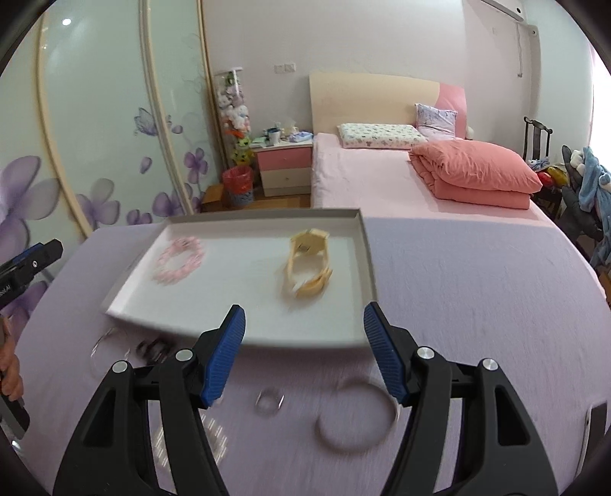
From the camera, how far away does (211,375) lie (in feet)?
0.224

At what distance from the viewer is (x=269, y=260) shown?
302 mm

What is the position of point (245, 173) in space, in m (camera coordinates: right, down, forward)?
(-0.482, -0.605, 1.813)

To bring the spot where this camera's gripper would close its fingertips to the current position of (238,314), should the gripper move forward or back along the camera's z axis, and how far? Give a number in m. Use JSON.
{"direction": "back", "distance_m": 0.023}

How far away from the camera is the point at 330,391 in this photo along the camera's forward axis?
17.1 centimetres

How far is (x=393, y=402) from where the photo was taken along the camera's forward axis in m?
0.154

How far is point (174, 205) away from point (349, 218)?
1.430 metres

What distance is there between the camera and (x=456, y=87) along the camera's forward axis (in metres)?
1.457

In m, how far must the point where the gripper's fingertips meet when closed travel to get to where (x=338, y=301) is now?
0.122

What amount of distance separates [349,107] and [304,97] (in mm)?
395

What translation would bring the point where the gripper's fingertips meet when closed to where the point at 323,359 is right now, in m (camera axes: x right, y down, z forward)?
(0.015, 0.064, 0.065)

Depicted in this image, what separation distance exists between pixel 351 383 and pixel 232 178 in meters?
1.853

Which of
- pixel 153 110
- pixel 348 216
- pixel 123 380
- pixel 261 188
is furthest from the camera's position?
pixel 261 188

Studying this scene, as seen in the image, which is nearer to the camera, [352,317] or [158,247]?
[352,317]

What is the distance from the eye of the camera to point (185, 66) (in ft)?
3.985

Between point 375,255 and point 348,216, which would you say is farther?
point 348,216

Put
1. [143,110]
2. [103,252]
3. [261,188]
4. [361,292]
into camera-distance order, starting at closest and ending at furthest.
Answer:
[361,292], [103,252], [143,110], [261,188]

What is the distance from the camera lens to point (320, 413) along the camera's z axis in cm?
15.6

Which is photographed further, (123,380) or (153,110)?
(153,110)

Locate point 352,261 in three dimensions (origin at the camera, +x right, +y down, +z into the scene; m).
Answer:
(0.059, 0.017, 0.289)

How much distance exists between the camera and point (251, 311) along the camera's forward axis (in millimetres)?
243

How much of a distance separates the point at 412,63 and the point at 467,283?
2187 millimetres

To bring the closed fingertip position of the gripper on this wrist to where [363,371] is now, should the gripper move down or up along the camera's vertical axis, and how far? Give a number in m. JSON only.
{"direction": "down", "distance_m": 0.071}

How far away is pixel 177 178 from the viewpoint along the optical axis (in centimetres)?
135.8

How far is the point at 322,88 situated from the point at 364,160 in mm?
867

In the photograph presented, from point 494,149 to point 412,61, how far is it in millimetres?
1244

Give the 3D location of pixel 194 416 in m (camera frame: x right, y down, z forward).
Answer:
(-0.031, 0.047, 0.048)
